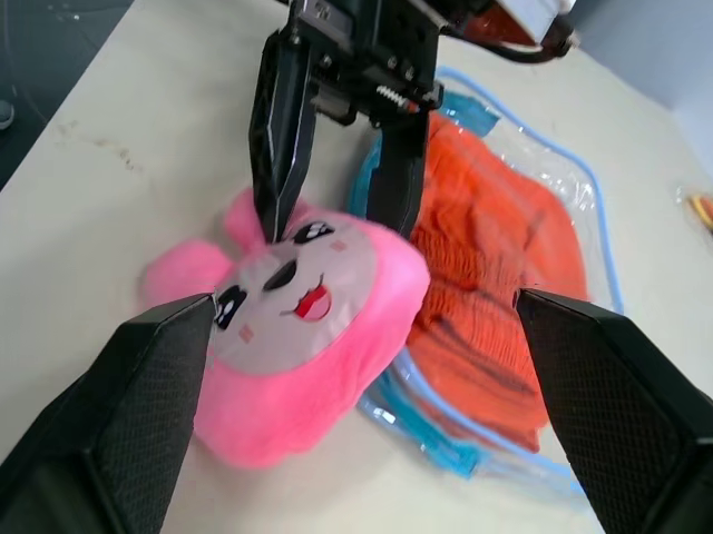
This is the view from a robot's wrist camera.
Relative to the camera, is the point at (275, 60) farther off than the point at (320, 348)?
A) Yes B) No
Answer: A
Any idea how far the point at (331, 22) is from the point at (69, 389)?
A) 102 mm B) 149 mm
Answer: B
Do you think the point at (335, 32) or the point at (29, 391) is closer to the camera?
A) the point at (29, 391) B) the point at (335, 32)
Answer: A
